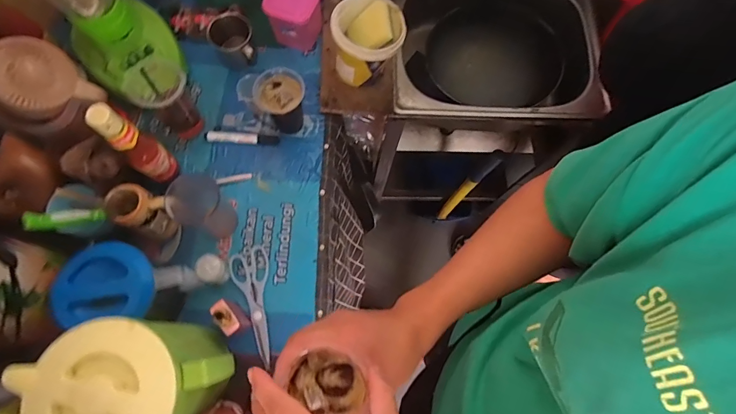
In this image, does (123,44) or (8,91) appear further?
(123,44)

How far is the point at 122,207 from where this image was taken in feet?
1.977

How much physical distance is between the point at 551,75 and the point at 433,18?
354 mm

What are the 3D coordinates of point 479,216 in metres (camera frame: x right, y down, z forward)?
(0.404, 0.033, 1.449)

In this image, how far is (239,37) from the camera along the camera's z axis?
818 millimetres

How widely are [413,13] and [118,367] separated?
956 mm

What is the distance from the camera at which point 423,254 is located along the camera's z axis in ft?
4.909

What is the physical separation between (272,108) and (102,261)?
352 mm

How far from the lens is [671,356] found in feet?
0.644

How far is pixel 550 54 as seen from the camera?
3.374 feet

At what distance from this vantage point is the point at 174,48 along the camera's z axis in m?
0.769

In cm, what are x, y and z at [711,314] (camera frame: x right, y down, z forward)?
(16.3, 5.1, 19.3)

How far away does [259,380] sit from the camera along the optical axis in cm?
29.5

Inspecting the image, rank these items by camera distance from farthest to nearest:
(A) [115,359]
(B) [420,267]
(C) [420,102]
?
(B) [420,267]
(C) [420,102]
(A) [115,359]

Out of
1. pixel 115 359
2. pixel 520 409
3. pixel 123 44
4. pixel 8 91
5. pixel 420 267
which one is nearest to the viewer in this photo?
pixel 520 409

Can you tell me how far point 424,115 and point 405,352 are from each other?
0.586 meters

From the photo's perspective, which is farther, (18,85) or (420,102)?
(420,102)

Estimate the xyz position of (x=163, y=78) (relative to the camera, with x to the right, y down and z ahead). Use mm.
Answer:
(-379, -238, 707)

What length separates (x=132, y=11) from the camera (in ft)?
2.271

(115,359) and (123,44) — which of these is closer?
(115,359)

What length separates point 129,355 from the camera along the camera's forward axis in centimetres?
41.7

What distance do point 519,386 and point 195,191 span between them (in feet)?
1.816

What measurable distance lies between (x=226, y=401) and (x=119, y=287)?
0.244 meters
